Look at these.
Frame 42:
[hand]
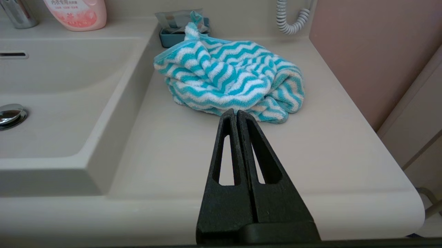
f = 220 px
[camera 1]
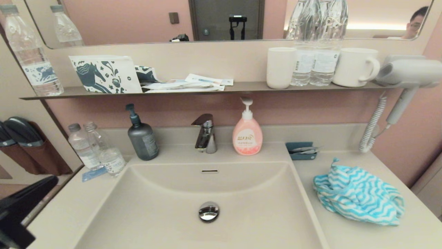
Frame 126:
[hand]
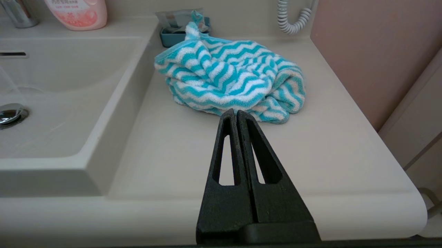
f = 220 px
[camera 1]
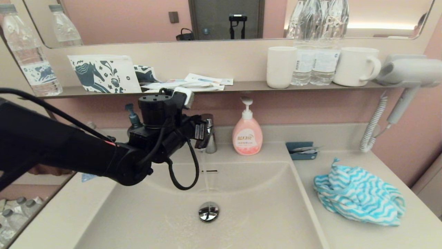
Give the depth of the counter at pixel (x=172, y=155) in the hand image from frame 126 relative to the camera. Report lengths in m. 0.320
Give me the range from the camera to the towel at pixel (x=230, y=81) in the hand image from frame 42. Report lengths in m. 0.313
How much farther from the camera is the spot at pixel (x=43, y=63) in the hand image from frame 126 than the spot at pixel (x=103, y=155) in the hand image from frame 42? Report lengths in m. 0.183
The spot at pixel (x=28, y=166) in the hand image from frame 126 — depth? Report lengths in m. 0.253
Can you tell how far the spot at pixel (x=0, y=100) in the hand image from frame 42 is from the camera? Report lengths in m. 0.485
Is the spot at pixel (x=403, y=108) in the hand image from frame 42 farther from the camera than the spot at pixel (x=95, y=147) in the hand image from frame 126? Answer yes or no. yes
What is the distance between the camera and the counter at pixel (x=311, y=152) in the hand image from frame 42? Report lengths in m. 0.312
